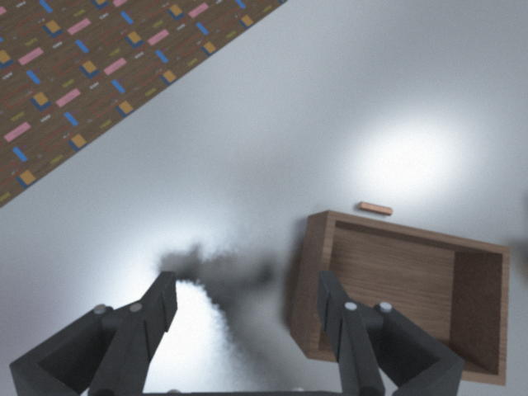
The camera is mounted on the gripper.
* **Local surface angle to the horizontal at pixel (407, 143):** 0°
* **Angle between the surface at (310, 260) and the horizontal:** 90°
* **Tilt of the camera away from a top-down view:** 12°
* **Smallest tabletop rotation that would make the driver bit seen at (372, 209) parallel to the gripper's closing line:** 11°
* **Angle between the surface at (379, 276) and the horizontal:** 0°
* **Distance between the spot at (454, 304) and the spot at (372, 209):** 11.2 cm
